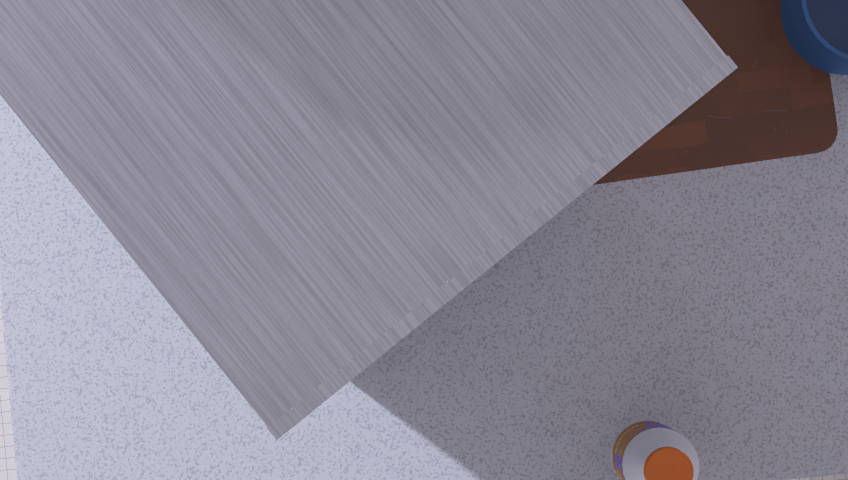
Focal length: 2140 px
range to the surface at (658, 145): 1.48m.
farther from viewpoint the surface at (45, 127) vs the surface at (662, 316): The surface at (662, 316).
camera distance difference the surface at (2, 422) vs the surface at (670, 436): 1.00m.
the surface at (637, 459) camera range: 1.36m.
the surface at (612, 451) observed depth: 1.46m.
